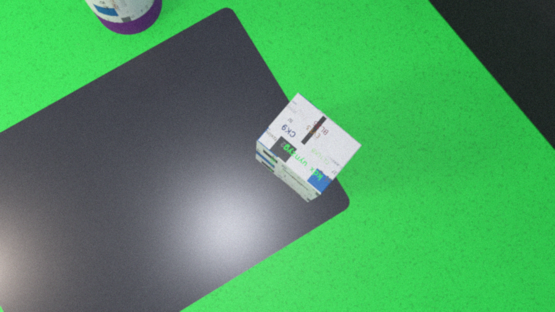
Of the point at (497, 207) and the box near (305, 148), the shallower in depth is the box near (305, 148).
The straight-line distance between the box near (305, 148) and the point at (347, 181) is 0.141 meters.
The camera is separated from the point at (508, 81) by 0.976 meters.
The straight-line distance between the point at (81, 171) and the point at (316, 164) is 0.272 meters.
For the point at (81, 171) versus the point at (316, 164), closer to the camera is the point at (316, 164).
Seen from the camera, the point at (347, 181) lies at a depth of 0.662 meters.
